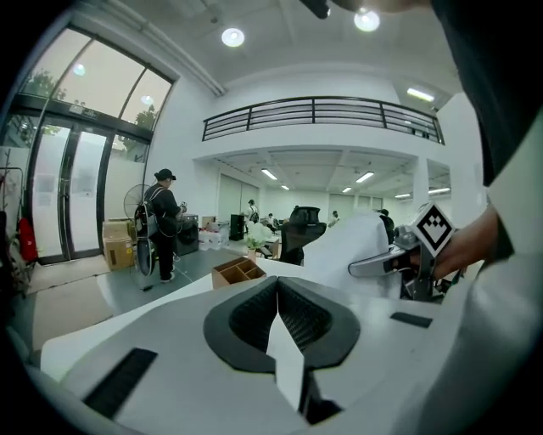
Is the point at <283, 104> further away from the camera than the point at <237, 233>?

No.

How much more remote from the camera is the point at <389, 194> than the point at <222, 232>?

About 0.72 meters.

Estimate the distance that separates the point at <249, 262> and the point at <231, 267>.

About 0.11 meters.

Tell me how far into the scene the point at <231, 267> sits, measured from the camera.

About 0.53 meters.

How far off is the point at <226, 145> from whoever took this picture?

About 2.87 meters.

